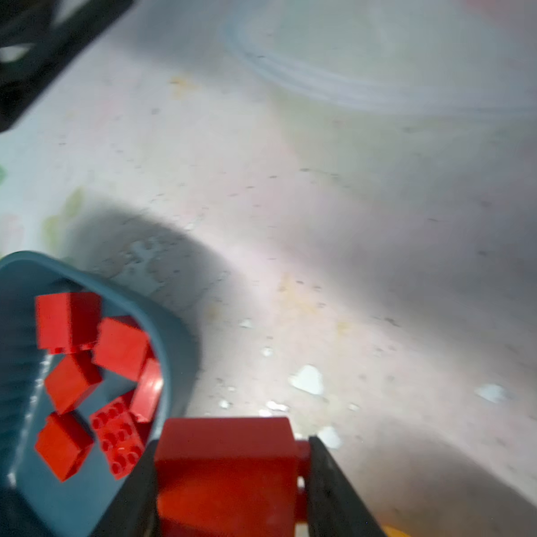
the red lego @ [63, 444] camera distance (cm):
23.9
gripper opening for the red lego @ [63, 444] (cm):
3.9
